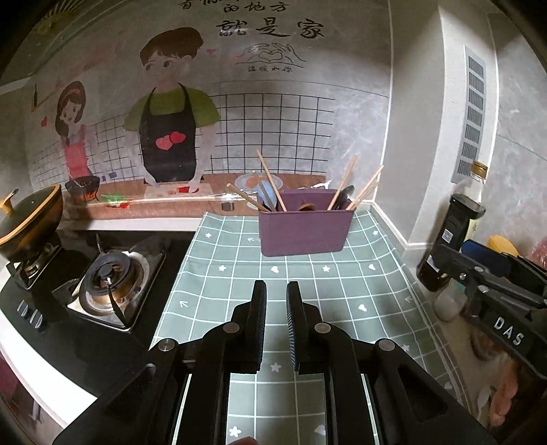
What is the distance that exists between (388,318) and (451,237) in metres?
0.187

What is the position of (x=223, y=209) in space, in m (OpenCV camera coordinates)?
(-0.135, -0.057, 0.537)

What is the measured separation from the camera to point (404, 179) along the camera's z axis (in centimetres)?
38.7

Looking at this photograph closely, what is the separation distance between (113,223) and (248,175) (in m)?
0.452

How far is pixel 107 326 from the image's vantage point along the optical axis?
24.4 cm

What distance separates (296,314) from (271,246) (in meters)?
0.321

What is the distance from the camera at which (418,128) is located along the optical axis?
0.308 metres

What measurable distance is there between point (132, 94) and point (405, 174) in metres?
0.682

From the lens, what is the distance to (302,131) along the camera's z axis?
1.459 ft

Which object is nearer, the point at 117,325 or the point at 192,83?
the point at 117,325

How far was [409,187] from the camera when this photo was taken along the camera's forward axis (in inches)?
14.55

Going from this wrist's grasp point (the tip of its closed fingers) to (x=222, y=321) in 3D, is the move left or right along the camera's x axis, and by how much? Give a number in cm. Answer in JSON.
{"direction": "left", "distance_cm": 8.0}

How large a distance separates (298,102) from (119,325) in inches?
22.01

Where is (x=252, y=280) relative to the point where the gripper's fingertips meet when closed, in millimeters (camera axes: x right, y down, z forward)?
(-39, 54, 240)

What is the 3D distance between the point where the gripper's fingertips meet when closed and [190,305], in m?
0.242

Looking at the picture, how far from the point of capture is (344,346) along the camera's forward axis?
0.214ft

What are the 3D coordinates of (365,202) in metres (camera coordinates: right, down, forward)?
(0.252, -0.080, 0.539)

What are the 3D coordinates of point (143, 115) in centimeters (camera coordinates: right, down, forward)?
(-33.1, -29.2, 39.3)

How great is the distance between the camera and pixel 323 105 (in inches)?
16.03

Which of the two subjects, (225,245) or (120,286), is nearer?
(120,286)

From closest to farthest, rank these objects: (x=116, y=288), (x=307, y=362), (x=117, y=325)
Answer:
(x=307, y=362)
(x=117, y=325)
(x=116, y=288)

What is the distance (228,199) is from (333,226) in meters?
0.273

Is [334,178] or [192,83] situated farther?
[334,178]

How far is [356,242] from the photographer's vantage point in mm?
470

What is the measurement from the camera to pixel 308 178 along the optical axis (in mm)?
509

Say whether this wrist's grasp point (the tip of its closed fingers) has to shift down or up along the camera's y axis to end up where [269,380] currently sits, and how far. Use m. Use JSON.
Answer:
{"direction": "down", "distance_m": 0.156}

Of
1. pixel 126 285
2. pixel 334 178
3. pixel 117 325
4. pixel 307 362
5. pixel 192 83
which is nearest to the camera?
pixel 307 362
